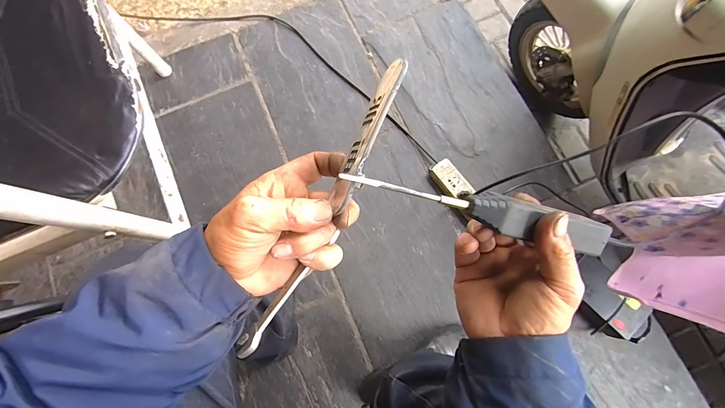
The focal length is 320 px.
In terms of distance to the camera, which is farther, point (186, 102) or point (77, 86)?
point (186, 102)

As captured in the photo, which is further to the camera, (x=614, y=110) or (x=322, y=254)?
(x=614, y=110)

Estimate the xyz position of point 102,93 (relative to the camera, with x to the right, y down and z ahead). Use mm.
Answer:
(-342, -145, 418)

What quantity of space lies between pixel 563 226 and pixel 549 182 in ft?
2.082

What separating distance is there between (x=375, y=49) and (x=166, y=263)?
832 millimetres

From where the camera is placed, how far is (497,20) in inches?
47.97

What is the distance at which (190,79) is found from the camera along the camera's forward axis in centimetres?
86.8

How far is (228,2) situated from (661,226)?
52.75 inches

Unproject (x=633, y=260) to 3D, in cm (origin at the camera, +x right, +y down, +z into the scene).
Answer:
(51.3, 10.6, 60.1)

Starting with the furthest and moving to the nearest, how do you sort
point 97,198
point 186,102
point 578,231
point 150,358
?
1. point 186,102
2. point 97,198
3. point 578,231
4. point 150,358

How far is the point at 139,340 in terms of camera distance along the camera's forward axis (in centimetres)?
20.4

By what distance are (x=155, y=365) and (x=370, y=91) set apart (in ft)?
2.583

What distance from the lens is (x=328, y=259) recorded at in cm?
24.8

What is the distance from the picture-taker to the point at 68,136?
41.3 centimetres

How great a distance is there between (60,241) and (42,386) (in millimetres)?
265

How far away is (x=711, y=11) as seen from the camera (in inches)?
16.99

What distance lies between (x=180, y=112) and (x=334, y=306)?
0.654 metres

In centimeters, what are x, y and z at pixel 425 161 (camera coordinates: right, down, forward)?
(15.6, -10.7, 79.4)

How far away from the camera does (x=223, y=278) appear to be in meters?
0.223

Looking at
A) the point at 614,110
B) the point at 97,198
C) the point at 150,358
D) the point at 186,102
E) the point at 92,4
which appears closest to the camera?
the point at 150,358

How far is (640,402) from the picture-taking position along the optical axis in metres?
0.684

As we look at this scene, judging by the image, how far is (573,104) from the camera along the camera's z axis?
0.940m

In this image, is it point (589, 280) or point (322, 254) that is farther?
point (589, 280)
